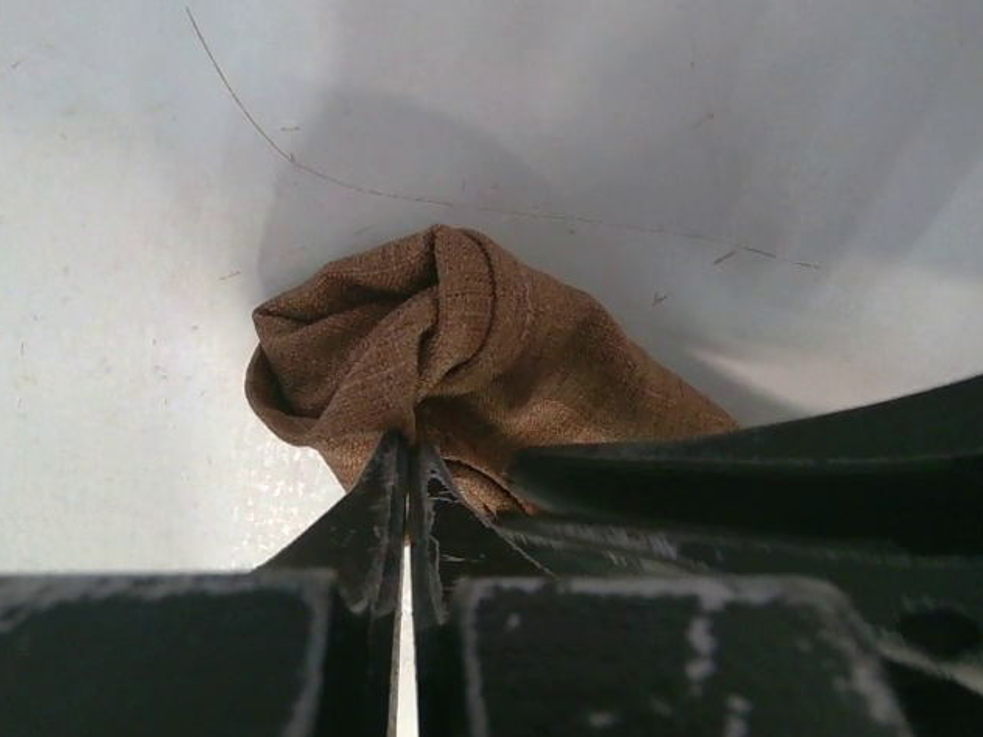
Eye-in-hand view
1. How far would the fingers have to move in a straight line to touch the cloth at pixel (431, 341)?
26 millimetres
